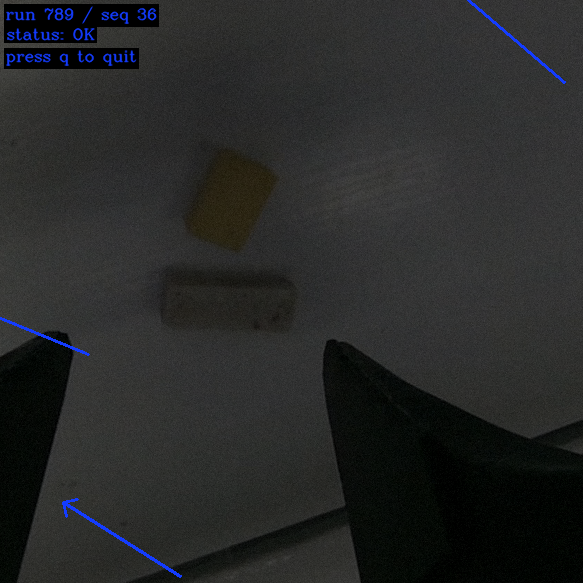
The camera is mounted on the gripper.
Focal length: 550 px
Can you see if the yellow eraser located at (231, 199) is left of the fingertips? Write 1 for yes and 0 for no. 0
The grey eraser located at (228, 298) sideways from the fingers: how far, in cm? Relative to the jaws, the side-to-side position of the grey eraser located at (228, 298) is 1.1 cm right.
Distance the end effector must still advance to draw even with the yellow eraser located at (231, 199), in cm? Counting only the direction the gripper points, the yellow eraser located at (231, 199) is ahead of the jaw tips by 6.8 cm.
